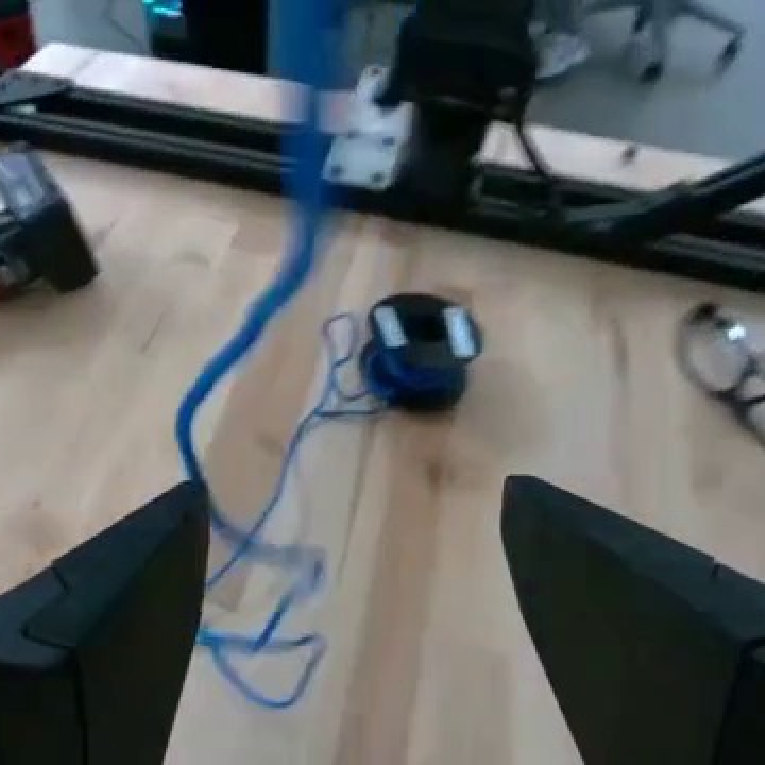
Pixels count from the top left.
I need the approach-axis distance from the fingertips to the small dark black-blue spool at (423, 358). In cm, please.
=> 26.8
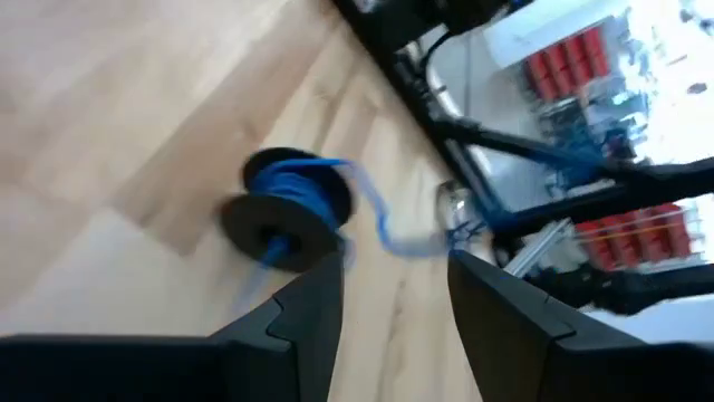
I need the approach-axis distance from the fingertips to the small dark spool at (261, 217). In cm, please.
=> 7.5
